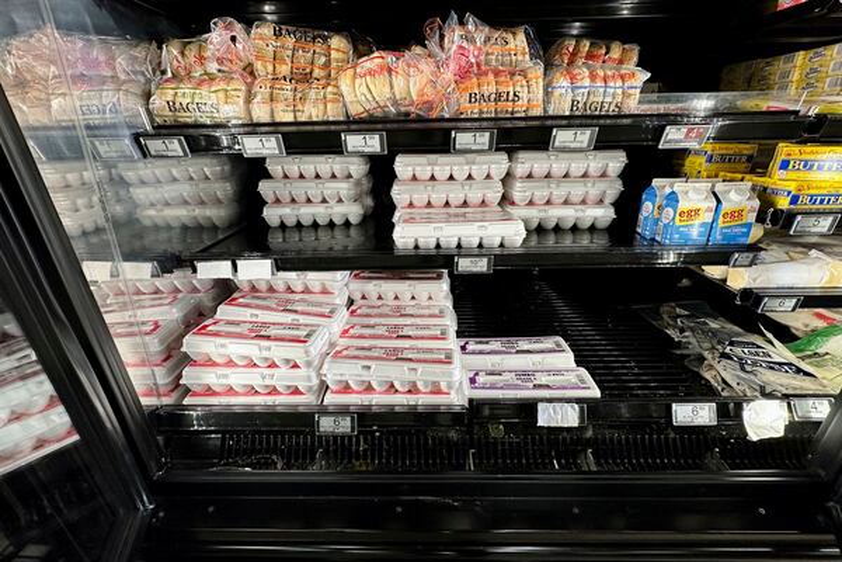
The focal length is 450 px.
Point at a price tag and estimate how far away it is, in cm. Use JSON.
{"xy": [684, 136], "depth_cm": 80.9}
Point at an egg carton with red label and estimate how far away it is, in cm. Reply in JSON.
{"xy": [257, 343], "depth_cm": 93.5}
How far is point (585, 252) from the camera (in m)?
0.911
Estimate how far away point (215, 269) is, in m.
0.890
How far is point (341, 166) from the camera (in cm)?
103.0
